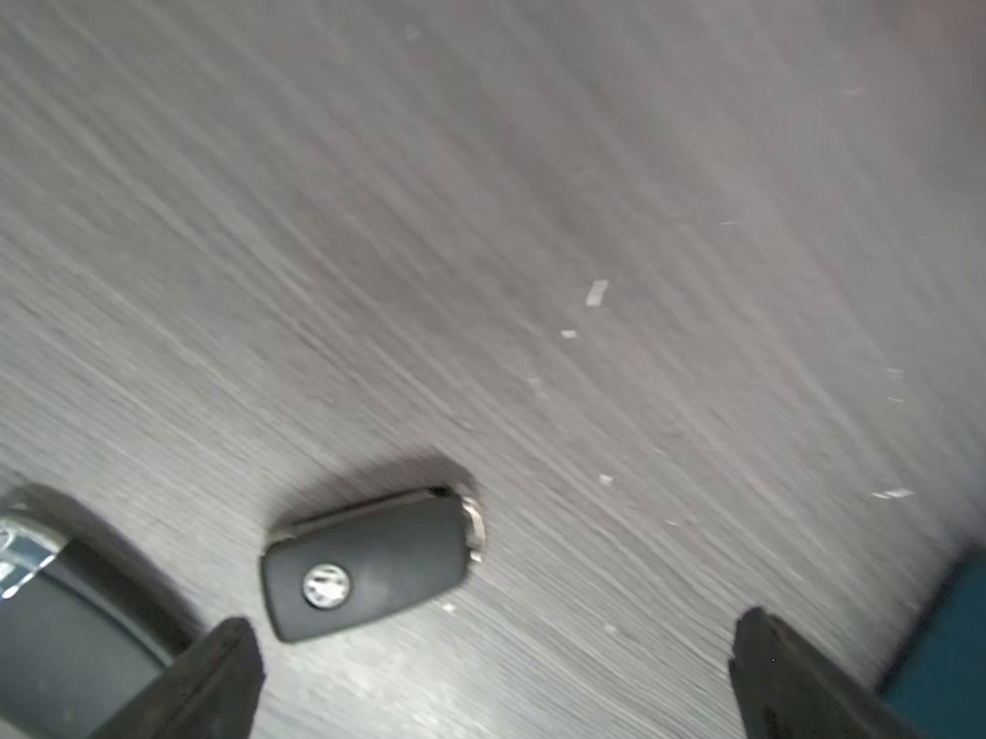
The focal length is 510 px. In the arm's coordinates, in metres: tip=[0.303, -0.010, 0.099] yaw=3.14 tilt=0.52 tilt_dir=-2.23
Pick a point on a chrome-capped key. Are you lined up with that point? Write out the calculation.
Chrome-capped key: at (9, 606)
Going straight down, the gripper lands at: (414, 519)
Offset right in the picture ≈ -0.105 m
Offset up in the picture ≈ -0.011 m
Picture right, in the arm's axes = (cos(yaw), sin(yaw)) = (cos(3.14), sin(3.14)) = (-1.000, 0.002)
Picture up, in the arm's axes = (-sin(yaw), cos(yaw)) = (-0.002, -1.000)
Move = offset right × picture right + offset up × picture up = -0.105 × (-1.000, 0.002) + (-0.011) × (-0.002, -1.000) = (0.105, 0.011) m
New position = tip + move = (0.303, -0.010) + (0.105, 0.011) = (0.408, 0.001) m
Length of the move = √(0.105² + 0.011²) = 0.106 m
Lined up (within 0.02 m)? 0.106 ≥ 0.02, so no
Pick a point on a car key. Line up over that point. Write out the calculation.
Car key: at (371, 564)
Going straight down, the gripper lands at: (414, 519)
Offset right in the picture ≈ -0.013 m
Offset up in the picture ≈ -0.012 m
Picture right, in the arm's axes = (cos(yaw), sin(yaw)) = (cos(3.14), sin(3.14)) = (-1.000, 0.002)
Picture up, in the arm's axes = (-sin(yaw), cos(yaw)) = (-0.002, -1.000)
Move = offset right × picture right + offset up × picture up = -0.013 × (-1.000, 0.002) + (-0.012) × (-0.002, -1.000) = (0.013, 0.012) m
New position = tip + move = (0.303, -0.010) + (0.013, 0.012) = (0.316, 0.002) m
Length of the move = √(0.013² + 0.012²) = 0.018 m
Lined up before moving (within 0.02 m)? 0.018 < 0.02, so yes
